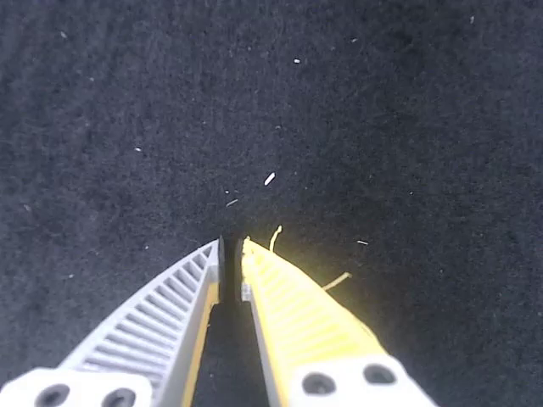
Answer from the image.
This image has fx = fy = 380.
How far into the scene is the surface at (377, 50), counting from the camera?
[a] 141 millimetres
[b] 85 millimetres
[a]
How far apart are the surface at (266, 185) and the surface at (317, 34) in real space, point to point?
[a] 102 millimetres
[b] 56 millimetres
[b]
I want to know how far the surface at (232, 214) is from the camera.
[a] 137 millimetres
[b] 84 millimetres
[a]
The surface at (484, 114) is how far from the camera?
[a] 238 millimetres
[b] 384 millimetres
[c] 92 millimetres
[d] 148 millimetres
[d]
The surface at (425, 143) closer than 300 millimetres to the lens?
[a] No
[b] Yes
[b]
Depth reading at the surface at (266, 185)?
[a] 138 millimetres
[b] 82 millimetres
[c] 397 millimetres
[d] 235 millimetres
[a]
Work out how far the surface at (317, 34) is from the camera's viewpoint.
[a] 137 millimetres
[b] 64 millimetres
[a]
